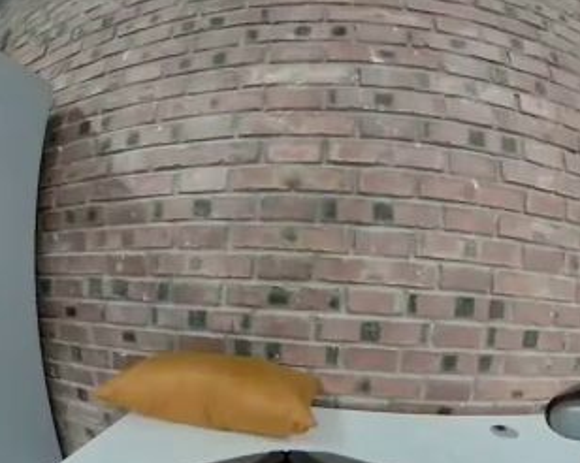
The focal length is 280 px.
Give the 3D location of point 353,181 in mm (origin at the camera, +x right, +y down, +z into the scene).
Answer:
(123, -101, 572)

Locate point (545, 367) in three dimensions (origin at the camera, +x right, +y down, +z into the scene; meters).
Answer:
(0.599, 0.272, 0.472)

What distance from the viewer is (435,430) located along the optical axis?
41.3 cm

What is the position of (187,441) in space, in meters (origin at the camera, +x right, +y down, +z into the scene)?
(-0.171, 0.328, 0.357)

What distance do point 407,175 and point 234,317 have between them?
451mm

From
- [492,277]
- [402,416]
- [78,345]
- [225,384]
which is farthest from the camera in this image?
[78,345]

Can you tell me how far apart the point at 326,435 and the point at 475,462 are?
261mm

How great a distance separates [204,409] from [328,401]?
10.70 inches

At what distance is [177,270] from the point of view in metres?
0.583

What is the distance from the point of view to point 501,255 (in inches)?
20.50

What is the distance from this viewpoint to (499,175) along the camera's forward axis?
544mm

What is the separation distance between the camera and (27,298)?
20.54 inches

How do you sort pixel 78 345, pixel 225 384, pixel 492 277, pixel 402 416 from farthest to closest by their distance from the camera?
pixel 78 345, pixel 492 277, pixel 402 416, pixel 225 384

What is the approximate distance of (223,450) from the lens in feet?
1.120

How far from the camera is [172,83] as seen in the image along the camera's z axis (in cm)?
64.8

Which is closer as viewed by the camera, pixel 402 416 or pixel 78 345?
pixel 402 416

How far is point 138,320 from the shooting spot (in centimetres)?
57.9

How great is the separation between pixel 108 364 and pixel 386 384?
66.4 centimetres

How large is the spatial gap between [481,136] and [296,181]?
407 mm

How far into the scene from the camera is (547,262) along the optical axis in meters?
0.508

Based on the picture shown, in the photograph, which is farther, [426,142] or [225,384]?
[426,142]

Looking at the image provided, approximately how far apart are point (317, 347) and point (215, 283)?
248 mm

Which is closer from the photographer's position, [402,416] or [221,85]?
[402,416]
